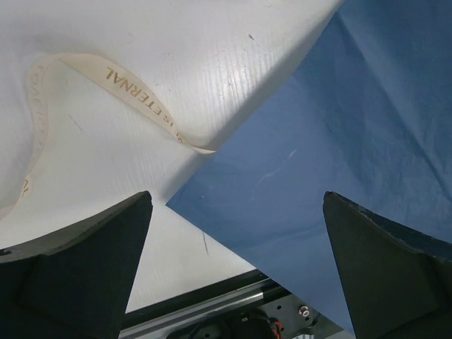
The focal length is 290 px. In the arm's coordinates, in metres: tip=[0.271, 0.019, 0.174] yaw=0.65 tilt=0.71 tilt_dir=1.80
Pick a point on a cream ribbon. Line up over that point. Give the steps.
Cream ribbon: pixel (113, 78)
Spot straight below the gripper: (185, 145)
Offset right in the picture ≈ -0.062 m
Offset up in the picture ≈ 0.064 m
Picture right, in the arm's axes = (cos(yaw), sin(yaw)) = (cos(0.65), sin(0.65)) = (0.796, 0.605)
Picture up, in the arm's axes = (-sin(yaw), cos(yaw)) = (-0.605, 0.796)
Move = offset right × picture right + offset up × picture up = -0.062 × (0.796, 0.605) + 0.064 × (-0.605, 0.796) = (-0.088, 0.013) m
Goal = tip + move = (0.271, 0.019) + (-0.088, 0.013) = (0.183, 0.032) m
Distance to move = √((-0.088)² + 0.013²) = 0.089 m
Lined up to begin with (within 0.02 m)? 0.089 ≥ 0.02, so no
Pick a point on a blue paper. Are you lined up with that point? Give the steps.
Blue paper: pixel (370, 123)
Spot straight below the gripper: (185, 145)
Offset right in the picture ≈ 0.227 m
Offset up in the picture ≈ 0.015 m
Picture right, in the arm's axes = (cos(yaw), sin(yaw)) = (cos(0.65), sin(0.65)) = (0.796, 0.605)
Picture up, in the arm's axes = (-sin(yaw), cos(yaw)) = (-0.605, 0.796)
Move = offset right × picture right + offset up × picture up = 0.227 × (0.796, 0.605) + 0.015 × (-0.605, 0.796) = (0.172, 0.149) m
Goal = tip + move = (0.271, 0.019) + (0.172, 0.149) = (0.443, 0.168) m
Distance to move = √(0.172² + 0.149²) = 0.228 m
Lined up (within 0.02 m)? 0.228 ≥ 0.02, so no
